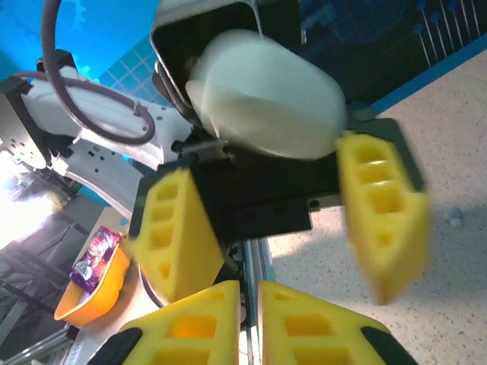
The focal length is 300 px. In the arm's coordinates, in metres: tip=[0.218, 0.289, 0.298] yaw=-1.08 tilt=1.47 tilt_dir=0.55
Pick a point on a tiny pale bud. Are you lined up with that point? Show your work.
Tiny pale bud: at (453, 214)
Going straight down, the gripper lands: below the image
Offset right in the image ≈ 0.135 m
Offset up in the image ≈ 0.233 m
Image right, in the arm's axes = (cos(yaw), sin(yaw)) = (cos(-1.08), sin(-1.08)) = (0.471, -0.882)
Image up, in the arm's axes = (-sin(yaw), cos(yaw)) = (0.882, 0.471)
Move = offset right × image right + offset up × image up = 0.135 × (0.471, -0.882) + 0.233 × (0.882, 0.471) = (0.269, -0.009) m
Goal = tip + move = (0.218, 0.289) + (0.269, -0.009) = (0.487, 0.280) m
Distance to move = √(0.269² + (-0.009)²) = 0.269 m
Lined up (within 0.02 m)? 0.269 ≥ 0.02, so no
